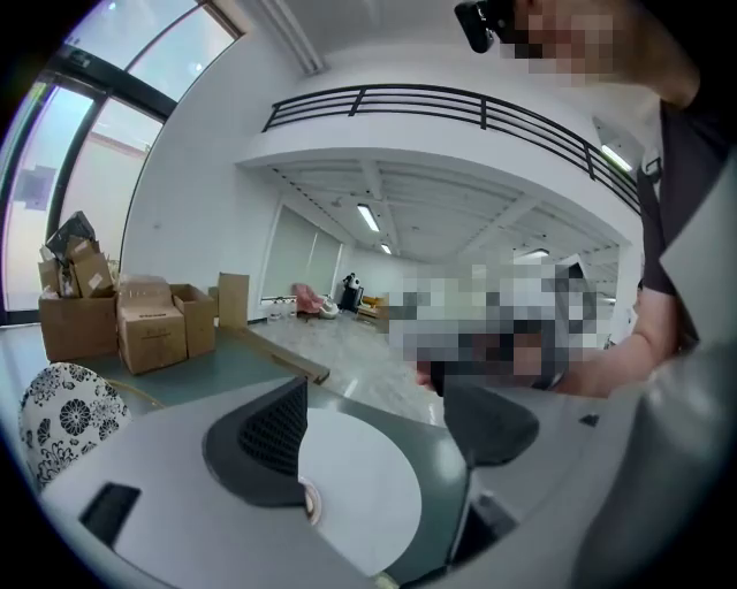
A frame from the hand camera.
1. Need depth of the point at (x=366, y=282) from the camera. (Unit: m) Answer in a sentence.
Along the camera's viewing axis, the point at (x=366, y=282) is 6.91 metres out.
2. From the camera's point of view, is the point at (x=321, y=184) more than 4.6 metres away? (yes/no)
No.
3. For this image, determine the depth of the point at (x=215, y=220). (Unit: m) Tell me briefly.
The camera depth at the point at (x=215, y=220) is 1.85 metres.
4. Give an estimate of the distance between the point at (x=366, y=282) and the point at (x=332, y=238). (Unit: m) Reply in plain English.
Straight-line distance, the point at (x=366, y=282) to the point at (x=332, y=238): 2.27 metres.
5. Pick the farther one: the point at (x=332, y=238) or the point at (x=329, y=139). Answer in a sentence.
Measured from the camera, the farther of the point at (x=332, y=238) and the point at (x=329, y=139) is the point at (x=332, y=238).
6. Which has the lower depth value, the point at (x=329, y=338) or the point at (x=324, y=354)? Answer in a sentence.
In the depth comparison of the point at (x=329, y=338) and the point at (x=324, y=354), the closer one is the point at (x=324, y=354).
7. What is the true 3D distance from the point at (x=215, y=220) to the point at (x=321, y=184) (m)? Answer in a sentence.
The estimated distance from the point at (x=321, y=184) to the point at (x=215, y=220) is 1.82 metres.
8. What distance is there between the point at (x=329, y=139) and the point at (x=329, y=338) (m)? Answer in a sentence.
The direct distance between the point at (x=329, y=139) and the point at (x=329, y=338) works out to 3.37 metres.
